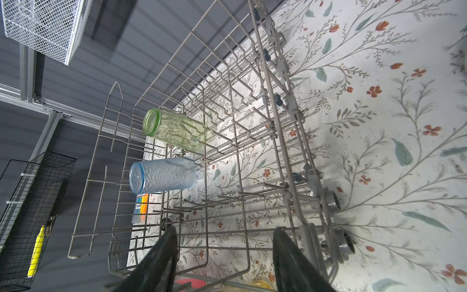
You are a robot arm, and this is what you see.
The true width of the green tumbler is 6.9 cm.
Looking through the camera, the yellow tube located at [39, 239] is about 48.3 cm away.
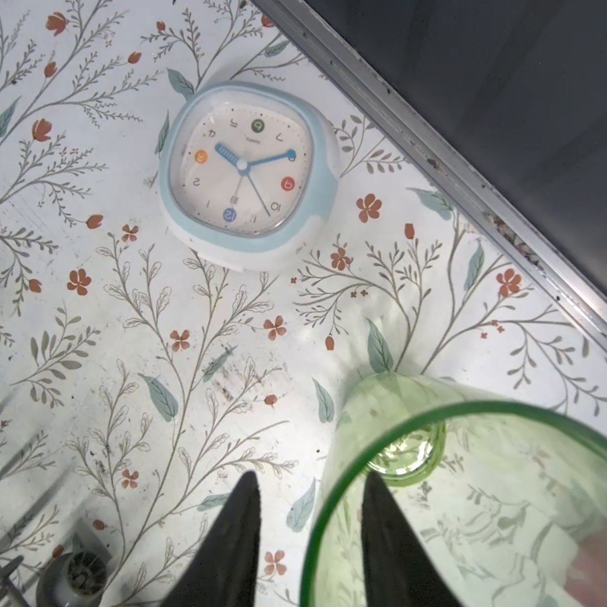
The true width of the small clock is 10.0 cm.
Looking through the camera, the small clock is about 19.4 cm away.
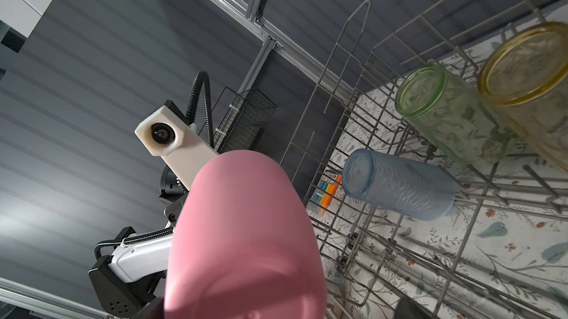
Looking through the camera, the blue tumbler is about 31.7 cm away.
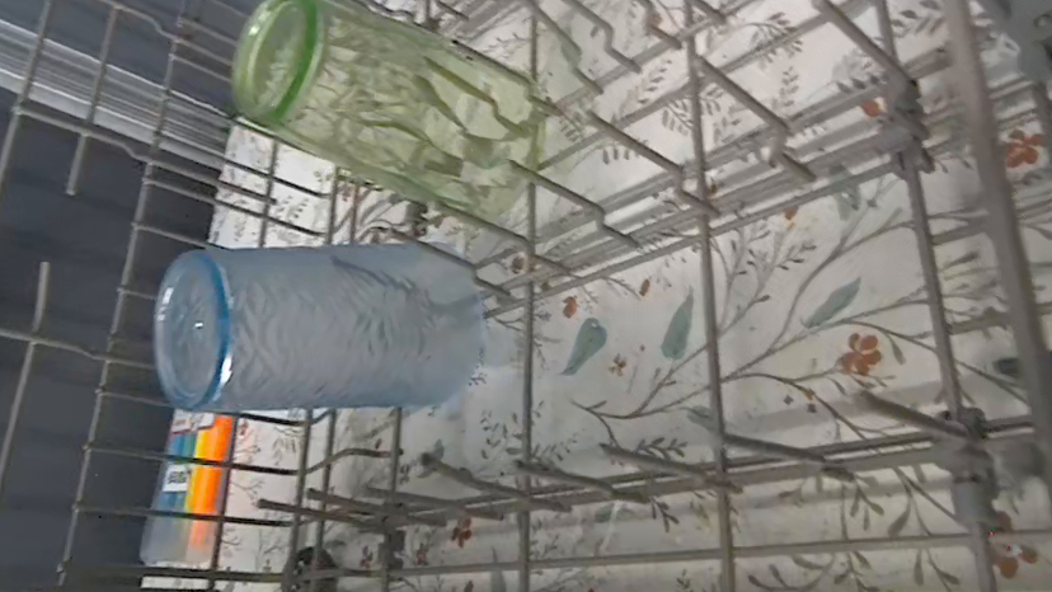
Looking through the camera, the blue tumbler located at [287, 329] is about 37.4 cm away.
